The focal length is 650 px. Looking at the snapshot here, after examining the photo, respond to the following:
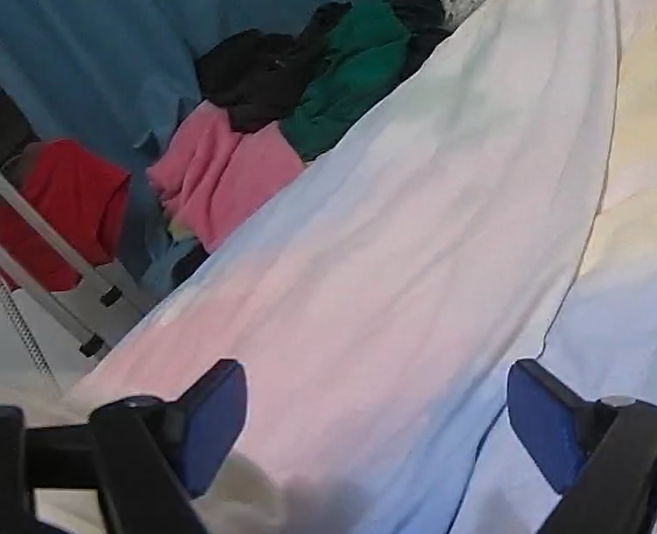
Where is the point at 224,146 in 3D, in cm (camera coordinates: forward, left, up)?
(143.3, 23.4, 26.8)

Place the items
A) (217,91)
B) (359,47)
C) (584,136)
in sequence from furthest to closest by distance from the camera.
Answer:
(217,91) > (359,47) > (584,136)

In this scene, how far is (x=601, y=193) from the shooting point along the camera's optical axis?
0.344 m

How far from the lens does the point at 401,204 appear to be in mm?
485

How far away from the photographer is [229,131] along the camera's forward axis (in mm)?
1452

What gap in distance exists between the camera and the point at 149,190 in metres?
1.530

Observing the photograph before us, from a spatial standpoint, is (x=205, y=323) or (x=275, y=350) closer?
(x=275, y=350)

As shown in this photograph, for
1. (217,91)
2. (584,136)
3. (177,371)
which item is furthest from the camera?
(217,91)

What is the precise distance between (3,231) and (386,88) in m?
0.883

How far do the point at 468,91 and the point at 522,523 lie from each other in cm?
41.9

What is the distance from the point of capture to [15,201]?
1.246m

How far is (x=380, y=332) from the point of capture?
38.5 cm

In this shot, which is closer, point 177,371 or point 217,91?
point 177,371

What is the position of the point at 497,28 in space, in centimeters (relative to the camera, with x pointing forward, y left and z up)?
(58.8, -16.3, 23.2)

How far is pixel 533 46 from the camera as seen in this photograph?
1.736 feet

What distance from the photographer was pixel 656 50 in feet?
1.300

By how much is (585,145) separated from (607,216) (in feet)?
0.253

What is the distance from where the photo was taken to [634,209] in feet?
1.039

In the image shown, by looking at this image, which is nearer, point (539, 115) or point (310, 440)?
point (310, 440)

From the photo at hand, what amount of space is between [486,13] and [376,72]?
0.541 metres

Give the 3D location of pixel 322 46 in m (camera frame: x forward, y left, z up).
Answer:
(1.334, 0.016, 0.468)

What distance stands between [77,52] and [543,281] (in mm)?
1499

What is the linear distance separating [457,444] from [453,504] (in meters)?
0.032
